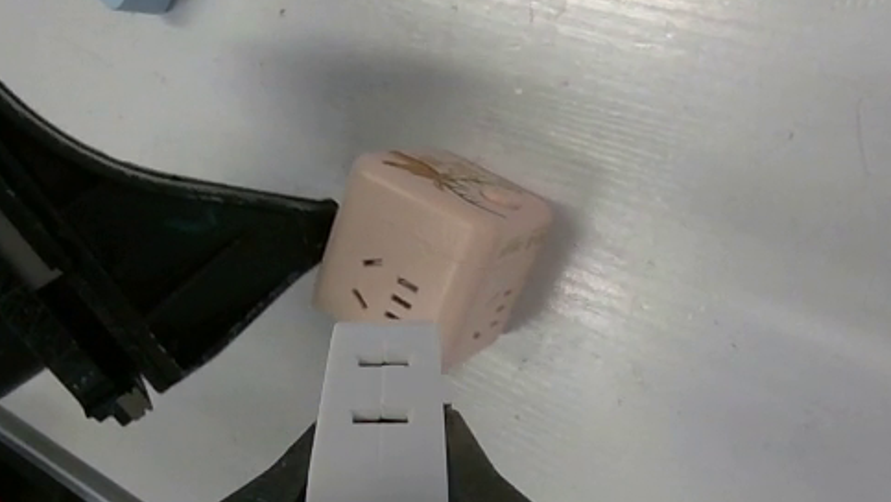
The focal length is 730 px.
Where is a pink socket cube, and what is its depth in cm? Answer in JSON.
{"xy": [434, 240], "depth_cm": 21.9}
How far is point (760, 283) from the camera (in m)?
0.23
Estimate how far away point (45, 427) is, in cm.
45.7
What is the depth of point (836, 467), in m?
0.23
